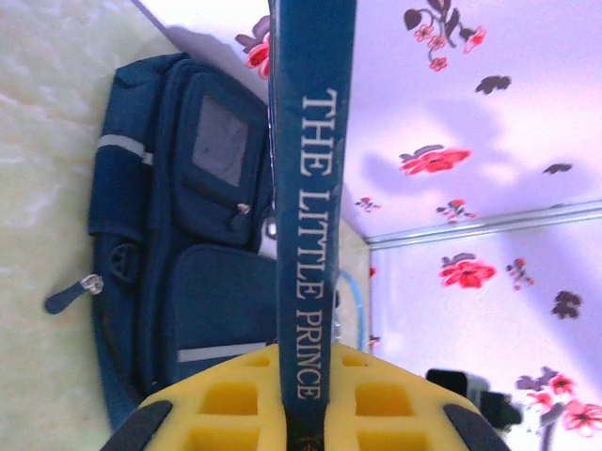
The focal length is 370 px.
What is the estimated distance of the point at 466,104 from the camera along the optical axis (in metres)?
0.524

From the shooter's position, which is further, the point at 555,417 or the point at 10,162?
the point at 555,417

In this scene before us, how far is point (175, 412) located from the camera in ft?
0.201

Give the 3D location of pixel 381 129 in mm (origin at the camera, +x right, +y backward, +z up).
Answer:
(126, -579, 151)

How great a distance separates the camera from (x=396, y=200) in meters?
0.781

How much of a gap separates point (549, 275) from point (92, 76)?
849 millimetres

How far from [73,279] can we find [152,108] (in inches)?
6.48

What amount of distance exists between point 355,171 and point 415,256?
1.104ft

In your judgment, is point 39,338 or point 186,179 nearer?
point 39,338

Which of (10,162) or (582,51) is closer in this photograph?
(10,162)

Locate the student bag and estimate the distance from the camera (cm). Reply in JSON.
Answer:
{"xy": [188, 282], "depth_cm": 32.6}

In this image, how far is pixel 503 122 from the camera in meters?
0.552

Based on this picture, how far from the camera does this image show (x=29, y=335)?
260 mm

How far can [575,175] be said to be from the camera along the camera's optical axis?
66.5 cm

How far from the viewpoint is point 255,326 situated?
392 mm

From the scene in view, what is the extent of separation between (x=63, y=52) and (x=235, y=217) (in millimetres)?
215

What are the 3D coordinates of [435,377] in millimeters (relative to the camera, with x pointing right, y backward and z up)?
(103, -282, -117)

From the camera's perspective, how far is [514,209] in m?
0.793
